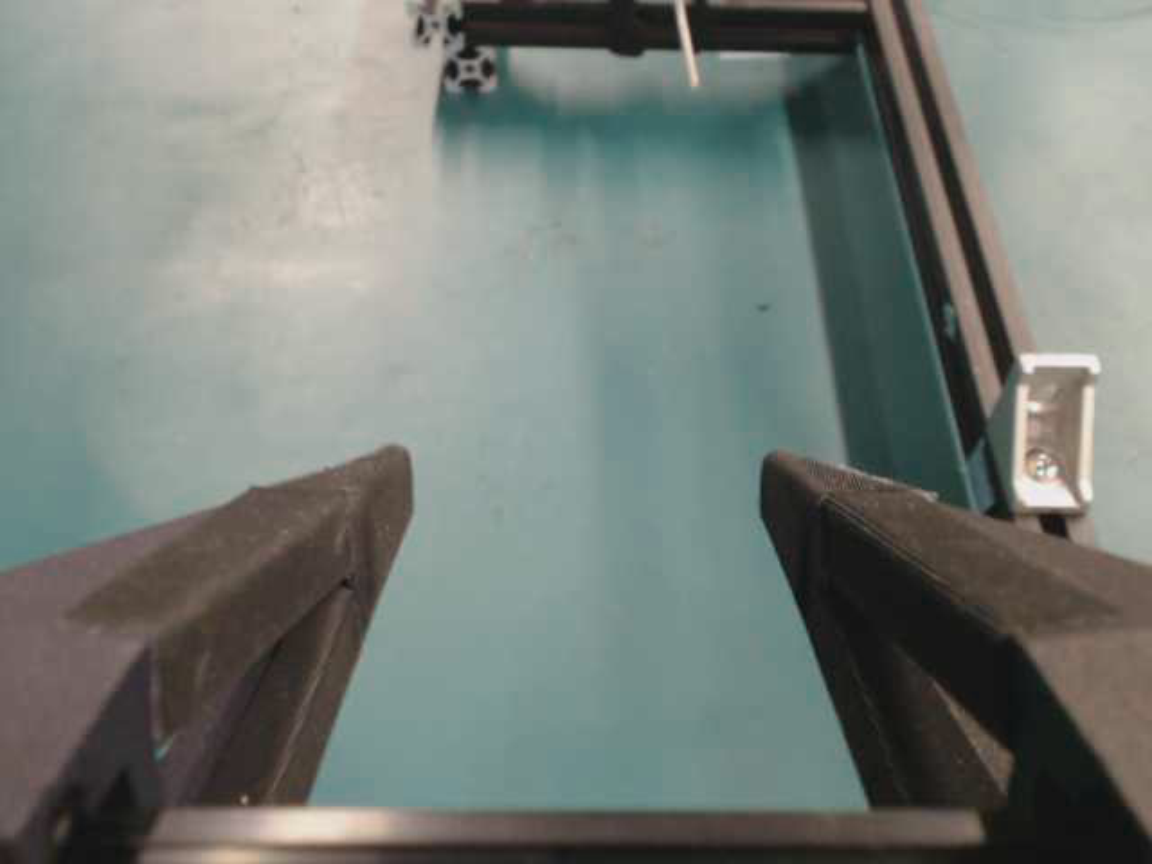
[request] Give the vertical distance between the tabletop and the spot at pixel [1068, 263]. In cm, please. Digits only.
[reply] 0.0
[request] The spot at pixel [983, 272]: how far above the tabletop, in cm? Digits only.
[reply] 3.6
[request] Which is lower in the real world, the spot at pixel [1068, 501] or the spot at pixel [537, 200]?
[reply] spot at pixel [537, 200]
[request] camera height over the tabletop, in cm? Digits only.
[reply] 26.6
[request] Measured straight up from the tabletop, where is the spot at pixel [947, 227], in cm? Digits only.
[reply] 3.6
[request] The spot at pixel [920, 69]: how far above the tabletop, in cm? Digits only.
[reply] 3.2
